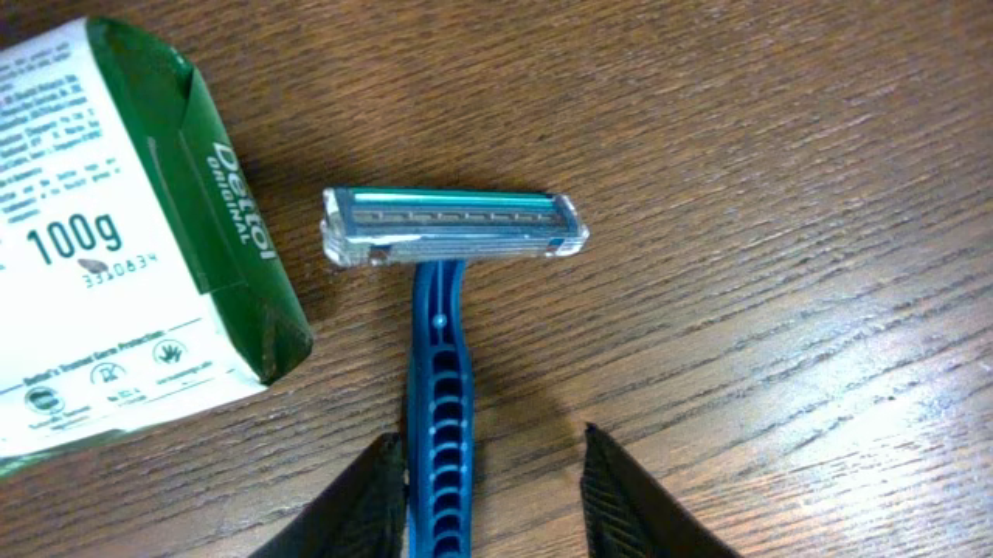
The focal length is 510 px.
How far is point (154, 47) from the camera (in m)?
0.08
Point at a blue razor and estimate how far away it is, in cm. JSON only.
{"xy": [439, 396], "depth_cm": 9.1}
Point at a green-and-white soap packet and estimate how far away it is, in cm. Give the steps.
Position in the image: (124, 233)
Opposite edges: (48, 33), (163, 422)
Span in pixels = √((163 − 48)² + (422 − 33)²) = 406 px
Actual span ≈ 5.6 cm
Distance from the camera = focal length × actual span ÷ span in pixels = 510 × 5.6 ÷ 406 = 7.0 cm
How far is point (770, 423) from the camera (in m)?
0.10
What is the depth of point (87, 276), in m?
0.07
